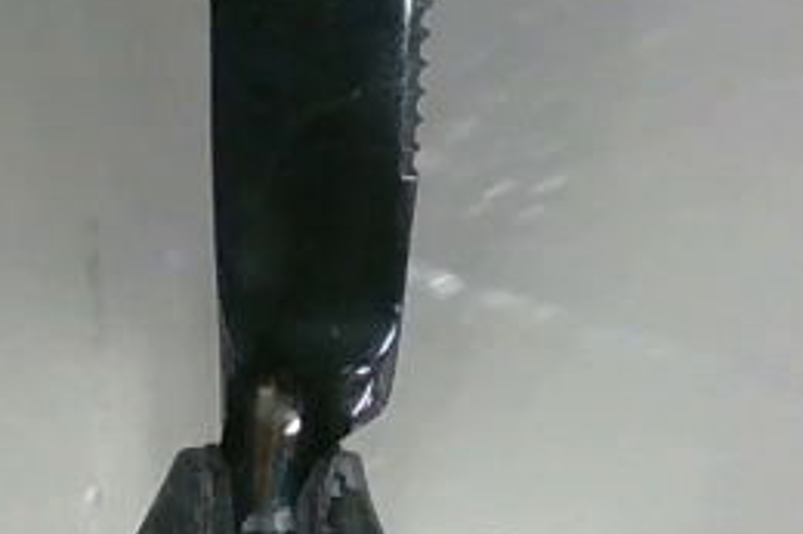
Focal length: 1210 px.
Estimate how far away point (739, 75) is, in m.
0.148
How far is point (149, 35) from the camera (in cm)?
14.0
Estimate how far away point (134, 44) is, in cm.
14.1
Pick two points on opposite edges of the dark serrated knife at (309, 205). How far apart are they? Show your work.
Real span ≈ 1.9 cm
Opposite edges: (214, 205), (412, 205)
Span in pixels = 412 - 214 = 198 px
